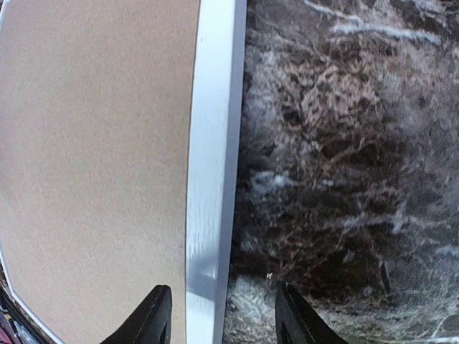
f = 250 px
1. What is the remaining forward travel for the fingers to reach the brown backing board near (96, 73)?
approx. 6.7 centimeters
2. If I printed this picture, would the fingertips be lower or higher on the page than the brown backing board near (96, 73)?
lower
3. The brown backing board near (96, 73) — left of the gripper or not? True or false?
true
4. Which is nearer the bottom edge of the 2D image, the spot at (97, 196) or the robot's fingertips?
the robot's fingertips
